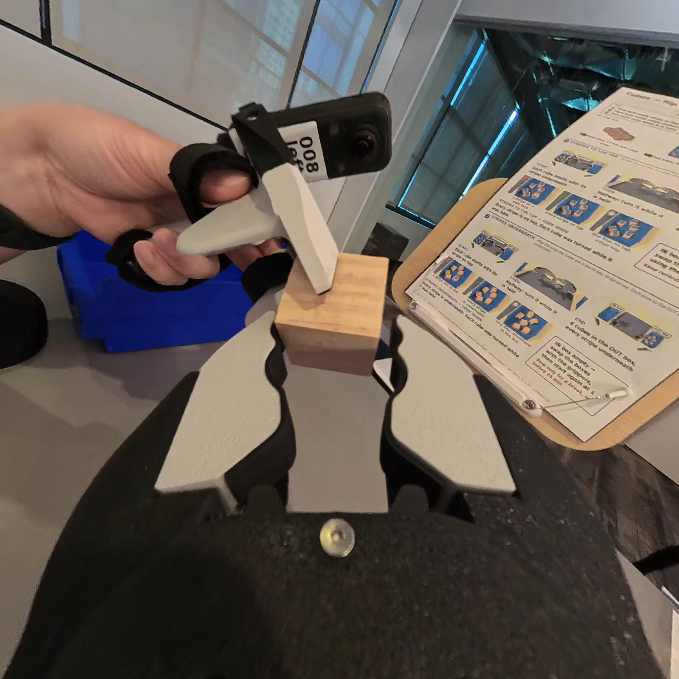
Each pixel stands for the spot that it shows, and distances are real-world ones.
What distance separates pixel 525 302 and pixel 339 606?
0.407 m

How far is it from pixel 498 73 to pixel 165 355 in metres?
5.448

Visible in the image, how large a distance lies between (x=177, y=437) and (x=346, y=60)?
3.609m

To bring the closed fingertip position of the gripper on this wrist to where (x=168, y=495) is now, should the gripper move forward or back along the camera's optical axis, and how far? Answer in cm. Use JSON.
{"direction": "back", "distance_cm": 8.5}

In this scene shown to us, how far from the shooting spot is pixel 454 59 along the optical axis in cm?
278.3

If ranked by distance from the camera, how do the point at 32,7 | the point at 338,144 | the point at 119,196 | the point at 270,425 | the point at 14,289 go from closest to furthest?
the point at 270,425, the point at 119,196, the point at 338,144, the point at 14,289, the point at 32,7

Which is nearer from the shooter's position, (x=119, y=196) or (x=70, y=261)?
(x=119, y=196)

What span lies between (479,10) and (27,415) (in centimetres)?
384.6

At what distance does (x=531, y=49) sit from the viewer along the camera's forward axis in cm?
291.5

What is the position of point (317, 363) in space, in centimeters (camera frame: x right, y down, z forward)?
(-1.0, 1.1, 12.9)

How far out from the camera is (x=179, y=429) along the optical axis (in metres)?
0.071

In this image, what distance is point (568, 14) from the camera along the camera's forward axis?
6.636ft

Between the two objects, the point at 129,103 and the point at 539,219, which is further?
the point at 129,103

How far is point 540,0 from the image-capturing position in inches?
83.55

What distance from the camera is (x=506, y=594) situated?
0.043 meters

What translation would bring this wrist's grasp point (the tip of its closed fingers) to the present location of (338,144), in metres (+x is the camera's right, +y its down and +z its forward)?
(0.000, -0.123, 0.051)

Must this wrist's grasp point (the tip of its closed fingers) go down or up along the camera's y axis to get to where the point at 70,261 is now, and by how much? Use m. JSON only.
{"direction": "up", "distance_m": 0.072}

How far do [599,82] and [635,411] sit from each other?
173.32 inches

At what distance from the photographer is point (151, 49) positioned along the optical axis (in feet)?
6.105

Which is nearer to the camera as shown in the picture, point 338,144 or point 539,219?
point 338,144

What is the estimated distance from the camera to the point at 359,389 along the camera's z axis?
441mm

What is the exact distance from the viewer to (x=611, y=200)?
1.134 feet

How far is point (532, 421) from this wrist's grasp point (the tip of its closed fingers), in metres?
0.317

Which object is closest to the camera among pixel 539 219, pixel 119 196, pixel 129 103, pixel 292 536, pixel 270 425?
pixel 292 536

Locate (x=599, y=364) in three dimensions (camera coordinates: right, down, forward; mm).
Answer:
(287, 27, 314)

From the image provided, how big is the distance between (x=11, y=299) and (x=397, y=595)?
407 mm

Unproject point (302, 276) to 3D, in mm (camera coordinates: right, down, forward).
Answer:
(-15, -25, 113)
